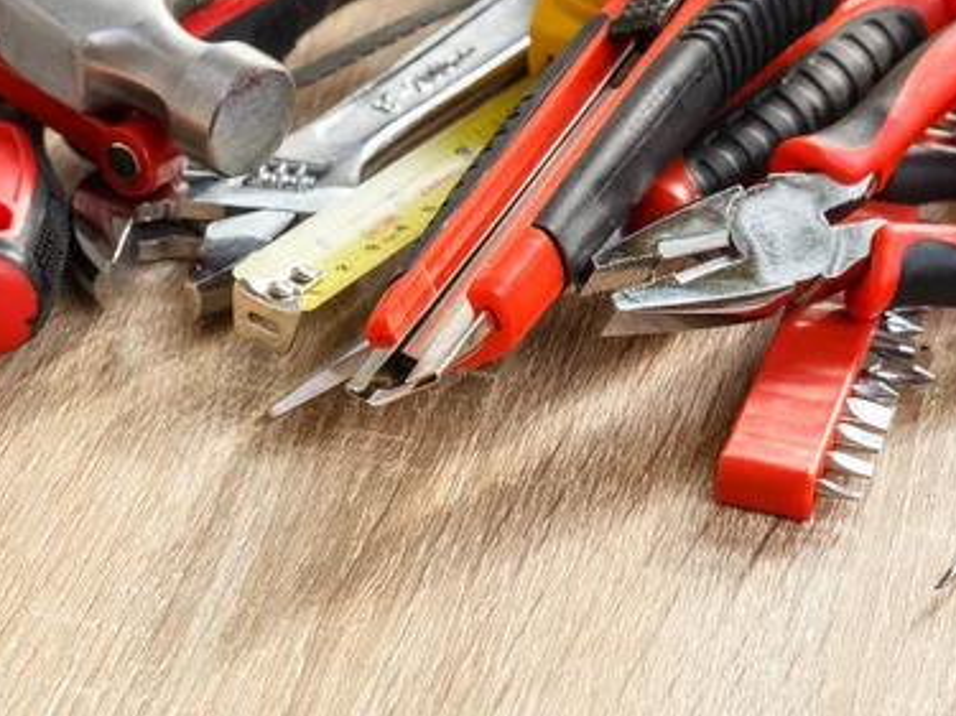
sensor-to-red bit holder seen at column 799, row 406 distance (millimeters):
744
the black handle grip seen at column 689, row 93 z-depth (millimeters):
778
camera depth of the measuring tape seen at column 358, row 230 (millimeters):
792
